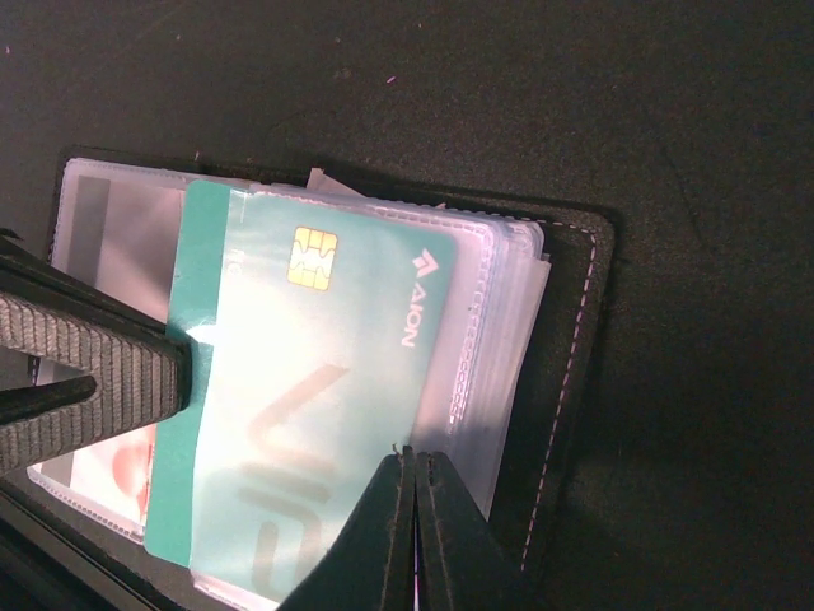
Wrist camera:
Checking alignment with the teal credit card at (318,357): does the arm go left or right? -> Left
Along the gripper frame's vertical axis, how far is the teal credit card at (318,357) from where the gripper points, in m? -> Up by 0.018 metres
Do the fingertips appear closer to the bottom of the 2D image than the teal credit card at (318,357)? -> Yes
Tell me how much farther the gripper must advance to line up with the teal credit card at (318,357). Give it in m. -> 0.015 metres
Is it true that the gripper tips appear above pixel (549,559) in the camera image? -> Yes
